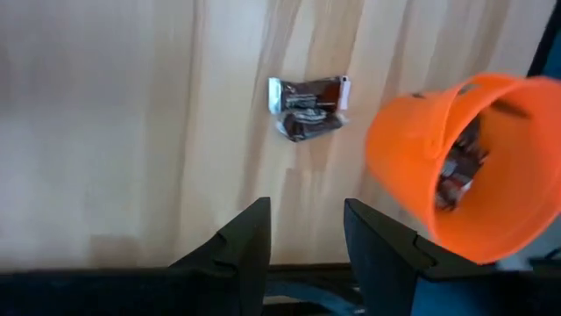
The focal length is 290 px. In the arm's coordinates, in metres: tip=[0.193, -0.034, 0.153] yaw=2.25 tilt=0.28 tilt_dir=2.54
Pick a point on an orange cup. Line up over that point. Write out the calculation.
Orange cup: at (402, 139)
Going straight down, the gripper lands at: (247, 135)
Offset right in the image ~ 0.121 m
Offset up in the image ~ 0.002 m
Image right, in the arm's axes = (cos(yaw), sin(yaw)) = (cos(2.25), sin(2.25)) = (-0.628, 0.778)
Image up, in the arm's axes = (-sin(yaw), cos(yaw)) = (-0.778, -0.628)
Move = offset right * image right + offset up * image up = 0.121 * (-0.628, 0.778) + 0.002 * (-0.778, -0.628) = (-0.078, 0.093) m
Goal = tip + move = (0.193, -0.034) + (-0.078, 0.093) = (0.115, 0.059) m
Distance to move = sqrt((-0.078)**2 + 0.093**2) = 0.121 m
Lined up before moving (within 0.02 m)? 0.121 >= 0.02, so no
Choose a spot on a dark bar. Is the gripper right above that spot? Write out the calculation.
Dark bar: at (307, 108)
Going straight down, the gripper lands at: (247, 135)
Offset right in the image ~ 0.054 m
Offset up in the image ~ 0.024 m
Image right, in the arm's axes = (cos(yaw), sin(yaw)) = (cos(2.25), sin(2.25)) = (-0.628, 0.778)
Image up, in the arm's axes = (-sin(yaw), cos(yaw)) = (-0.778, -0.628)
Move = offset right * image right + offset up * image up = 0.054 * (-0.628, 0.778) + 0.024 * (-0.778, -0.628) = (-0.053, 0.027) m
Goal = tip + move = (0.193, -0.034) + (-0.053, 0.027) = (0.140, -0.007) m
Distance to move = sqrt((-0.053)**2 + 0.027**2) = 0.059 m
Lined up (within 0.02 m)? 0.059 >= 0.02, so no
